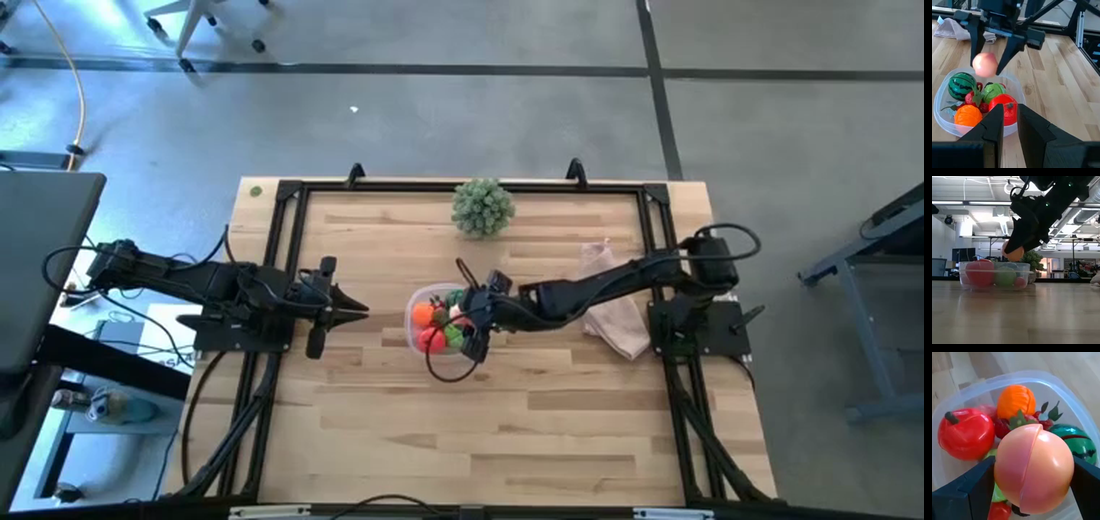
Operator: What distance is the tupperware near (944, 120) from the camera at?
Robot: 263 mm
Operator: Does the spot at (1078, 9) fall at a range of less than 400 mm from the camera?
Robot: no
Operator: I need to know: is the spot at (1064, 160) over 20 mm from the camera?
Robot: yes
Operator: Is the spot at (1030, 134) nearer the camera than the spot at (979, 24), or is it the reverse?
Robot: the spot at (1030, 134)
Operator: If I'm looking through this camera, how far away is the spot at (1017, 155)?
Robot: 267 mm
